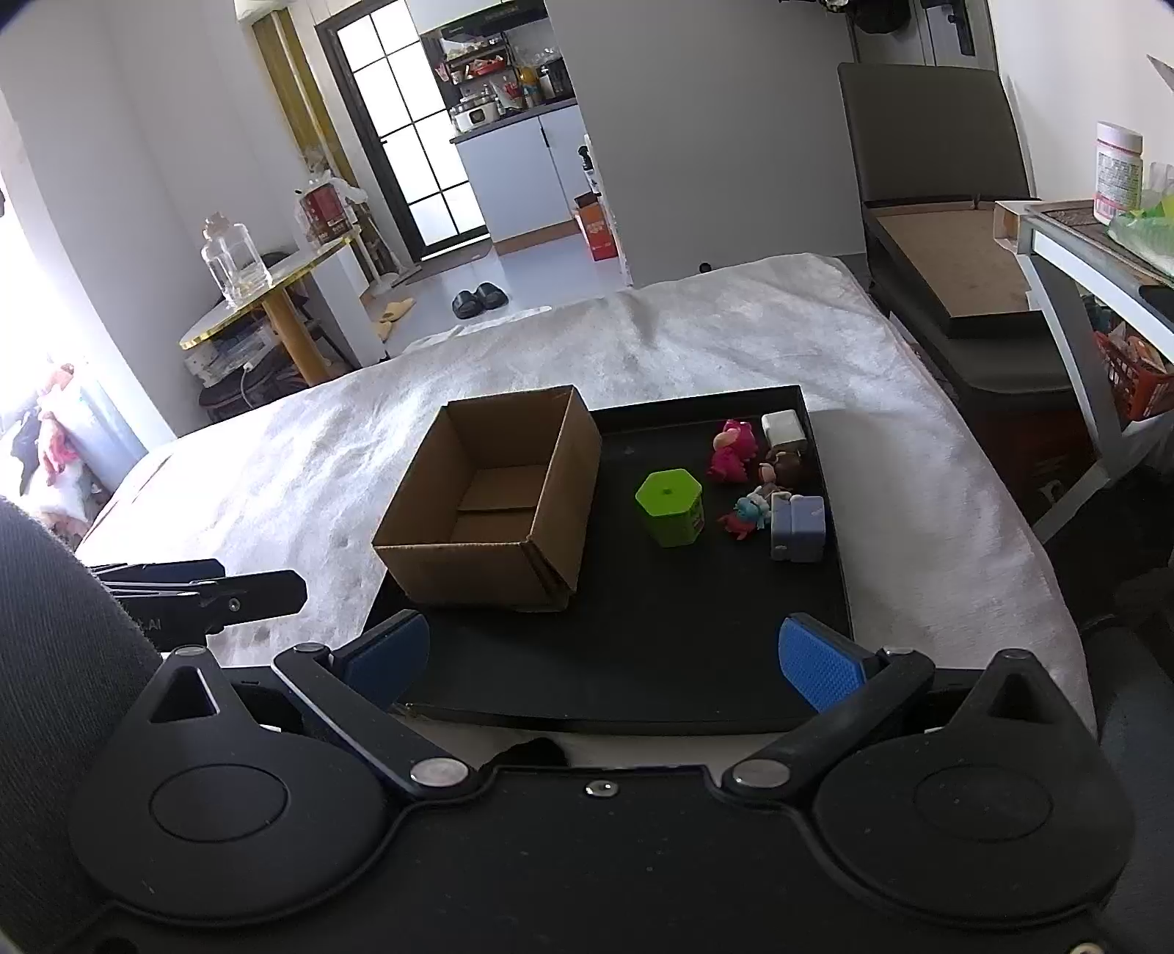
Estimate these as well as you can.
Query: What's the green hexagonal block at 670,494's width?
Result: ~47 mm
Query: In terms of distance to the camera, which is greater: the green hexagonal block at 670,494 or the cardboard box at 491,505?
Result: The cardboard box
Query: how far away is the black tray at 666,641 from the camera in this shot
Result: ~382 mm
